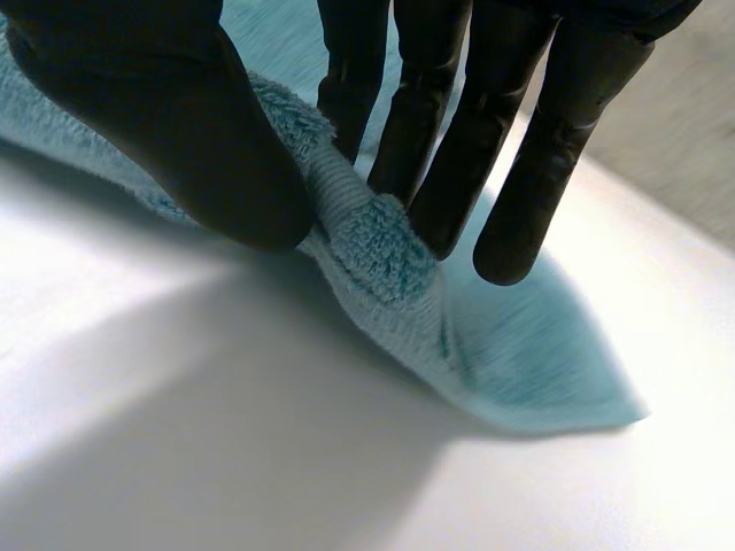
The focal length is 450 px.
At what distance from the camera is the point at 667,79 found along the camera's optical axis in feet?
1.673

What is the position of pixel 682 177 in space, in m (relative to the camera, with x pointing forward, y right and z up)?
(0.533, 0.380, 0.112)

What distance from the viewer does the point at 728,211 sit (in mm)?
520

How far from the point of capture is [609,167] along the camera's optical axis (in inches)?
22.42

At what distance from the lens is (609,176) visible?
557 mm

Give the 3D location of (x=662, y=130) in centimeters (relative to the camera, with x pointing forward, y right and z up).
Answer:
(52.8, 35.2, 16.7)

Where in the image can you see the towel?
[385,254]

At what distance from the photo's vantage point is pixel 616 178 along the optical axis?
0.564 m

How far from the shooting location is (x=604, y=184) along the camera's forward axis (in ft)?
1.737

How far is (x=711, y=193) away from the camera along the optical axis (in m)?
0.523

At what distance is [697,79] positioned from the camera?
0.496 meters
